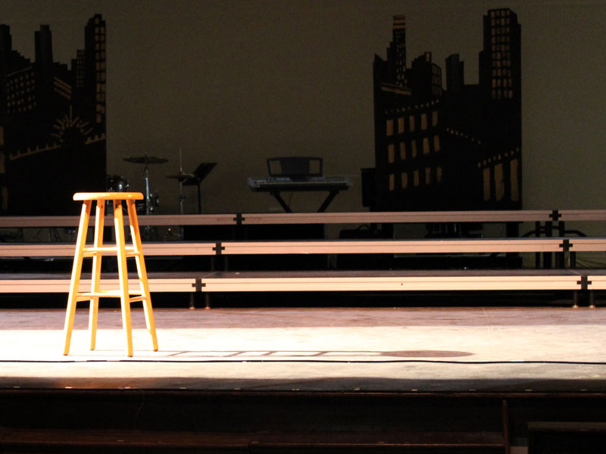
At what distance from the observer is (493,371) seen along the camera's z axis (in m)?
4.35

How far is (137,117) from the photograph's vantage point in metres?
14.9

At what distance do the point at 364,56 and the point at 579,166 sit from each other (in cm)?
246

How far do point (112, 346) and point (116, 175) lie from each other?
925 cm

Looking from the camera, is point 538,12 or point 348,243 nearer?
point 348,243

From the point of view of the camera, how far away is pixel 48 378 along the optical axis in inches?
166

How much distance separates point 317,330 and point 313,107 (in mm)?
8273

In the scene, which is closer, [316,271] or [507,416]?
[507,416]

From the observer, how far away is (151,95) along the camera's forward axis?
14919 mm

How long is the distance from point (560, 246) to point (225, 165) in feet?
22.0

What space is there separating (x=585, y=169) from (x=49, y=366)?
34.6 feet

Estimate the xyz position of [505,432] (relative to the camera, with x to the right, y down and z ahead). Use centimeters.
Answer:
(53, 54, 371)

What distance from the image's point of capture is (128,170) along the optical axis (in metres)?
14.9

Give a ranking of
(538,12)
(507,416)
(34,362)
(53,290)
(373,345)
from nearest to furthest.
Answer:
(507,416), (34,362), (373,345), (53,290), (538,12)

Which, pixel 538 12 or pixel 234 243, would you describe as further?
pixel 538 12

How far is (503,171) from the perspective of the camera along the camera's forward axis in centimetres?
1431

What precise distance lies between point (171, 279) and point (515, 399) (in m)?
4.43

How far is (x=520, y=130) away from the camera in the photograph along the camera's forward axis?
47.1 feet

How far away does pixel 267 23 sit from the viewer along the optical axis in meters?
14.7

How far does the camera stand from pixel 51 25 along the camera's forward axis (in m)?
15.0

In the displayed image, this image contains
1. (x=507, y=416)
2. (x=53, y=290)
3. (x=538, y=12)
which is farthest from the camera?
(x=538, y=12)

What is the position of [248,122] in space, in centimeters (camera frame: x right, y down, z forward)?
(-56, -109, 1481)

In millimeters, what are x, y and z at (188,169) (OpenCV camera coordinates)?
(-1203, -608, 14883)
